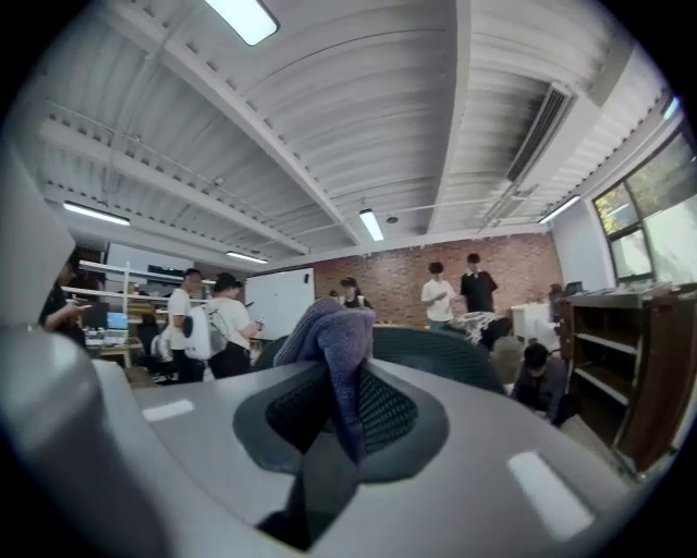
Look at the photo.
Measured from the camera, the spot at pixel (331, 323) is 9.4 centimeters away.
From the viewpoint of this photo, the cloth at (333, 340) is 9.2 centimeters away.
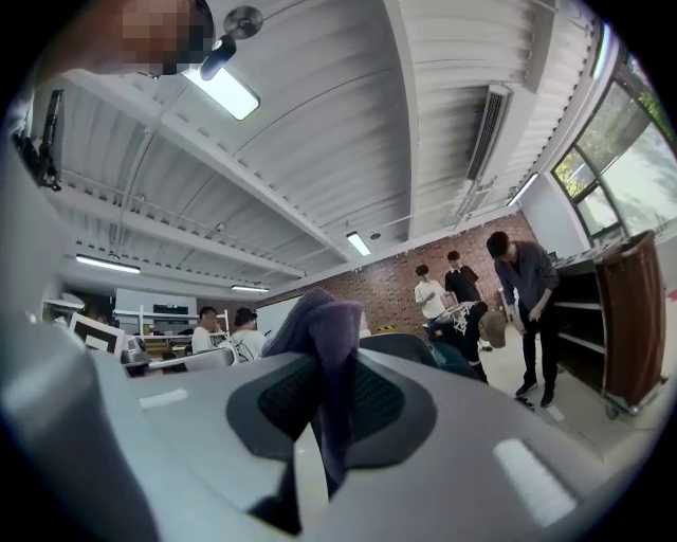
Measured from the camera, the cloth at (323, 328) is 9.2 centimeters away.
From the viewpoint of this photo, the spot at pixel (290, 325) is 9.6 centimeters away.
